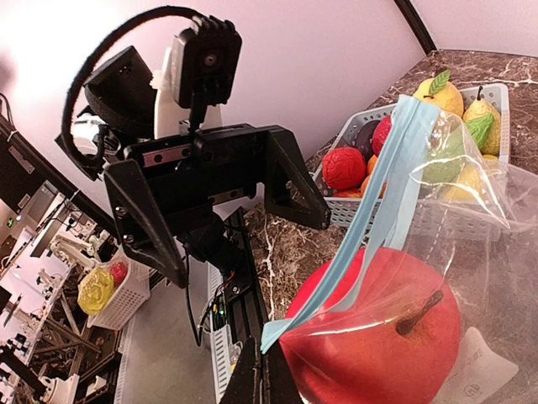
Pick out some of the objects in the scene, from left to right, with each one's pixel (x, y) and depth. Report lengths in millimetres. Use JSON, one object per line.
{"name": "yellow plastic bag", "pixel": [96, 289], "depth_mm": 708}
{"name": "red fruit", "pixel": [118, 271], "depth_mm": 763}
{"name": "white plastic basket", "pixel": [124, 302], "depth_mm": 756}
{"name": "gray plastic basket", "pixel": [343, 209], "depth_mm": 399}
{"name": "red fruit", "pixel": [345, 168], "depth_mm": 399}
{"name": "red apple", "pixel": [356, 192], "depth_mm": 404}
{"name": "dark purple fruit", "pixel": [363, 144], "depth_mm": 445}
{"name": "orange fruit", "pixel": [372, 162], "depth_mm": 392}
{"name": "red fruit", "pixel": [383, 129], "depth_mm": 330}
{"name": "yellow fruit", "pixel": [450, 99], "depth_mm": 297}
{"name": "yellow fruit", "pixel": [479, 108], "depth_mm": 280}

